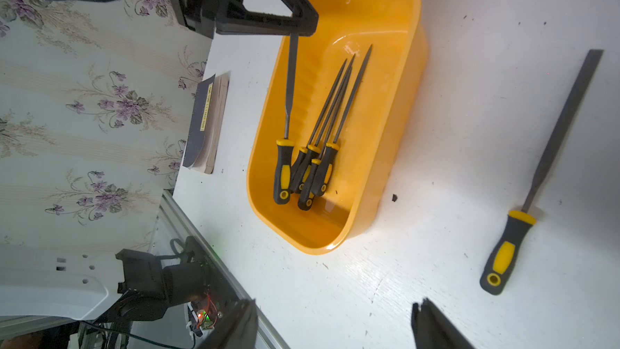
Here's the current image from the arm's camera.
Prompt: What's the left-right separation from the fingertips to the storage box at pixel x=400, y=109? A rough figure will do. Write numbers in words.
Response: Sixty-one millimetres to the right

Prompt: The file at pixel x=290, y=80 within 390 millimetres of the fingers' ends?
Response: Yep

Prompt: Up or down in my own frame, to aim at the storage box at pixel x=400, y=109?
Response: Up

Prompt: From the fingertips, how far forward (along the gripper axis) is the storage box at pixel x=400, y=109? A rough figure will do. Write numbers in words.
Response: One hundred forty-five millimetres

